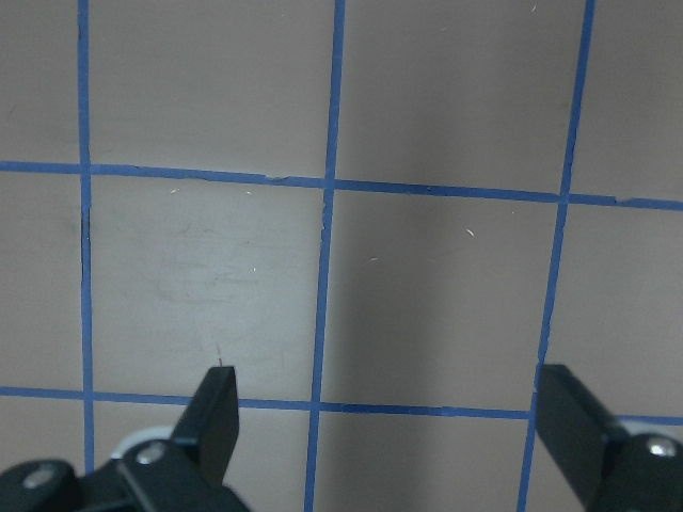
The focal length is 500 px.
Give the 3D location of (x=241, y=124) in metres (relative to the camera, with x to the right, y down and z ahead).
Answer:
(-0.106, -0.127, 0.486)

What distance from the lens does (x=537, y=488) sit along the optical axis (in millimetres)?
561

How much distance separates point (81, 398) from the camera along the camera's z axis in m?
0.53

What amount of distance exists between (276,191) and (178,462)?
415 millimetres

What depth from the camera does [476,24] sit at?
478 millimetres

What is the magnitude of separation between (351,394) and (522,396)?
18.6cm

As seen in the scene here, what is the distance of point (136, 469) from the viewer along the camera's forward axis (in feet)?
0.31

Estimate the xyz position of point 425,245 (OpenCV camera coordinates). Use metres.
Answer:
(0.077, -0.009, 0.511)

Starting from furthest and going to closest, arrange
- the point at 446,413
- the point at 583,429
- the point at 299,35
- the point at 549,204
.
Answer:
1. the point at 446,413
2. the point at 549,204
3. the point at 299,35
4. the point at 583,429

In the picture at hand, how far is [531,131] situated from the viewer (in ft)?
1.63

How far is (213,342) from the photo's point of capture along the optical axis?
520mm

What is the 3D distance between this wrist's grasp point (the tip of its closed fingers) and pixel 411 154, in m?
0.37

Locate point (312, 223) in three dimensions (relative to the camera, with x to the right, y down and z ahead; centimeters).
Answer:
(-3.8, -3.1, 50.4)

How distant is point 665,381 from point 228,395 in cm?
56.8

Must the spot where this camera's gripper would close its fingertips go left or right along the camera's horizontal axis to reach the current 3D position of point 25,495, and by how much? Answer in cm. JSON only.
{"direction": "left", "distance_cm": 6.8}

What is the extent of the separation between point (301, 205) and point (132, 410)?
283 millimetres

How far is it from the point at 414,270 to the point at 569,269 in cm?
16.3

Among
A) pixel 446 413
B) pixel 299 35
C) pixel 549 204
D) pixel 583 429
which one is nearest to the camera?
pixel 583 429

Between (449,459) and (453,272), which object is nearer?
(453,272)

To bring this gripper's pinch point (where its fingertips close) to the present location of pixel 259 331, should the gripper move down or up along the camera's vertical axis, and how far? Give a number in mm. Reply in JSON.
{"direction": "down", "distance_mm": 42}

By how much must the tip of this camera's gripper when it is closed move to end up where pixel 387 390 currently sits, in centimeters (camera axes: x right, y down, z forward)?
(2.9, 10.8, 37.6)

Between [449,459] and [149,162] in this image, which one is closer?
[149,162]

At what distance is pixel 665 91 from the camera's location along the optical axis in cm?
49.5

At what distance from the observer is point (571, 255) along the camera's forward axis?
518mm

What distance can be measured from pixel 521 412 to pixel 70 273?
49.5 centimetres

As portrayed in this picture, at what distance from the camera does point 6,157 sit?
0.48m
